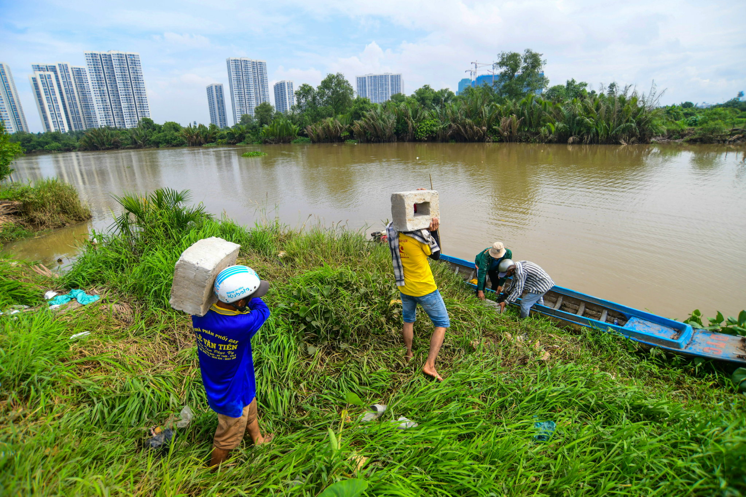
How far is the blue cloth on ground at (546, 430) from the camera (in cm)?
228.7
